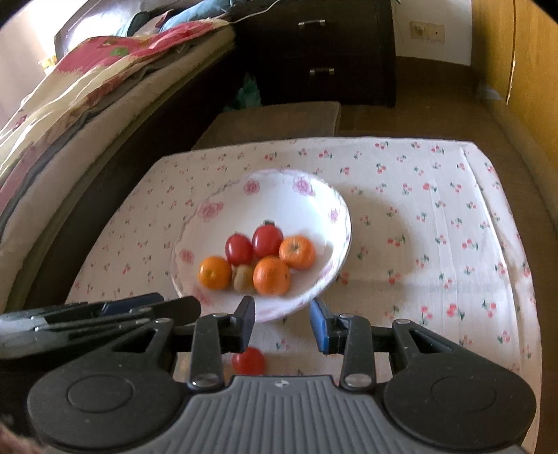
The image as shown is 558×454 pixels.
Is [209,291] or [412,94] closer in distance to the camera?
[209,291]

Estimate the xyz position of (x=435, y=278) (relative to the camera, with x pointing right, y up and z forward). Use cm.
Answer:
(14.5, -3.3, 21.1)

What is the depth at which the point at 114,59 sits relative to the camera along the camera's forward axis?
504 millimetres

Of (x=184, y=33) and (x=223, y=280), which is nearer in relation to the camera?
(x=223, y=280)

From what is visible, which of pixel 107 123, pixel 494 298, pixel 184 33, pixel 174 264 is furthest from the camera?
pixel 184 33

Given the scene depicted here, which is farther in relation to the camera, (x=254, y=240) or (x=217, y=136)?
(x=217, y=136)

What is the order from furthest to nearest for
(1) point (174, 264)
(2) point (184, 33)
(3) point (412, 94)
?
(3) point (412, 94), (2) point (184, 33), (1) point (174, 264)

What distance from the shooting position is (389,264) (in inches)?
9.20

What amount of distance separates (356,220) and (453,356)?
0.225 meters

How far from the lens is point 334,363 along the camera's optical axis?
196 millimetres

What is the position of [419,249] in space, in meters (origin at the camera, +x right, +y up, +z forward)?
(0.137, -0.007, 0.233)

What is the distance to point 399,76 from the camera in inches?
39.32

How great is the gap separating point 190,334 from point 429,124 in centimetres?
101.3

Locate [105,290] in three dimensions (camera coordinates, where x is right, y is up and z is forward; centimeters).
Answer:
(-24.3, -6.6, 29.7)

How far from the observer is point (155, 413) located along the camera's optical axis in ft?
0.136

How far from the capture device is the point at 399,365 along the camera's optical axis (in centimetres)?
6.8

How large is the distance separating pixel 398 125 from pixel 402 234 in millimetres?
743

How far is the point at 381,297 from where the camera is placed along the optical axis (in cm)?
21.8

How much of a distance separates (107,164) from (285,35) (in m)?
0.755

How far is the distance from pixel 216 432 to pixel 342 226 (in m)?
0.218

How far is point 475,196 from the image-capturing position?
0.804ft

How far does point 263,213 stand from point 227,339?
0.220 metres

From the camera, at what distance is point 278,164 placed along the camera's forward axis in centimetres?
36.2
